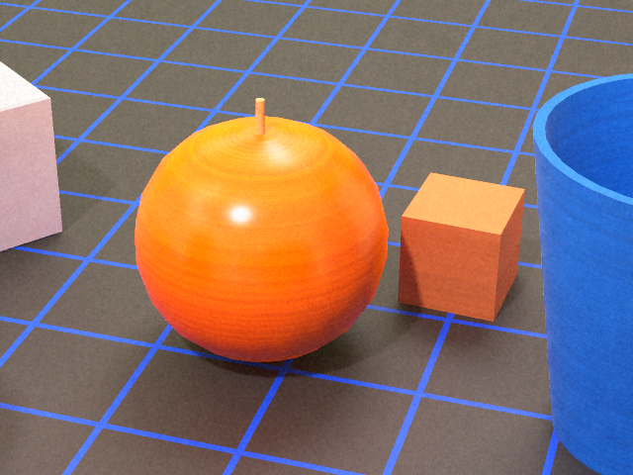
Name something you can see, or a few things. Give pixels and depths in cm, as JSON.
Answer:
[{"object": "block", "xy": [460, 245], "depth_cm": 43.7}]

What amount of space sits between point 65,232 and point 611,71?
251 mm

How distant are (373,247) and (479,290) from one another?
53 mm

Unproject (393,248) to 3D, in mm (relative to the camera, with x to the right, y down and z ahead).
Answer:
(25, 4, 483)

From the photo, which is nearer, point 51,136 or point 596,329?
point 596,329

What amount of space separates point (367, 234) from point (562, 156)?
57 mm

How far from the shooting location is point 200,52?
2.054ft

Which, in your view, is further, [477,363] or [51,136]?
[51,136]

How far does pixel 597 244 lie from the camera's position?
34.1 centimetres

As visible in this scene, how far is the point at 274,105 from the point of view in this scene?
0.580 m

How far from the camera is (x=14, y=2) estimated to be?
0.676 metres

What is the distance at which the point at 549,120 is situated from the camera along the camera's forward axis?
1.214 feet

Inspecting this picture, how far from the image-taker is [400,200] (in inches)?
20.17

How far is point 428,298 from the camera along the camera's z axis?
0.450 m

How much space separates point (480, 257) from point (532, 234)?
0.202ft

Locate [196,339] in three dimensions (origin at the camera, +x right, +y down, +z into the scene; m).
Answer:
(-0.034, 0.029, 0.407)

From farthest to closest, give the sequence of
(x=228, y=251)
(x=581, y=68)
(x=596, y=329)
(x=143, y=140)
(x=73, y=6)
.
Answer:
(x=73, y=6) → (x=581, y=68) → (x=143, y=140) → (x=228, y=251) → (x=596, y=329)

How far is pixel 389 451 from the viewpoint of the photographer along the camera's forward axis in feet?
1.279
